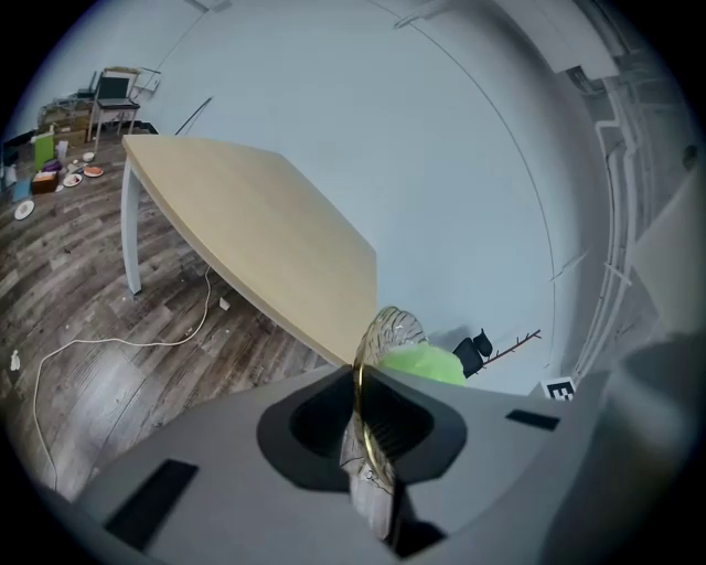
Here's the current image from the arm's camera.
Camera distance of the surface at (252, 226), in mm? Roughly 378 mm.
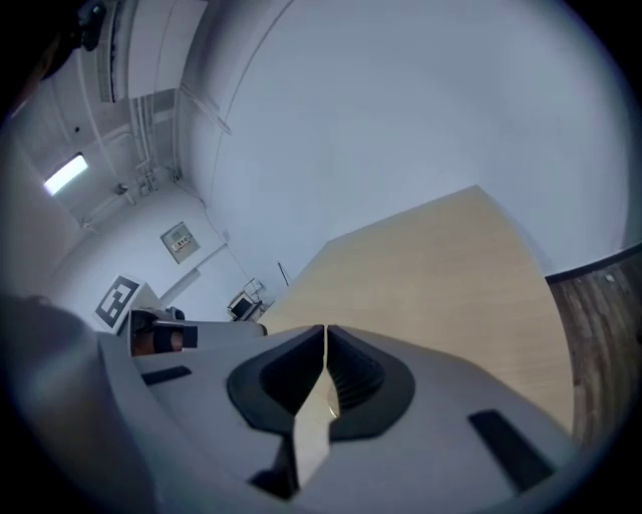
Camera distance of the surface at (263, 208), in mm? Roughly 1344 mm.
